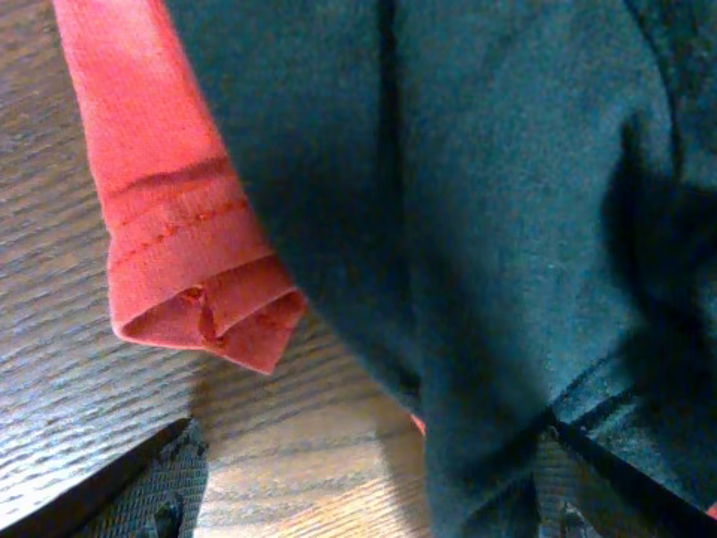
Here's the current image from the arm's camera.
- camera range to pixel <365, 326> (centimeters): 9.0
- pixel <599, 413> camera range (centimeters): 9.6
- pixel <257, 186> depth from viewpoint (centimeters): 8.0
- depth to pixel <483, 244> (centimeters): 8.1
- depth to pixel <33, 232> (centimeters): 8.4
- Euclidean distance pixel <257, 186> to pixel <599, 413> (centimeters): 7.9
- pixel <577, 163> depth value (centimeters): 7.8
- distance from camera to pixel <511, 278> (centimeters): 8.3
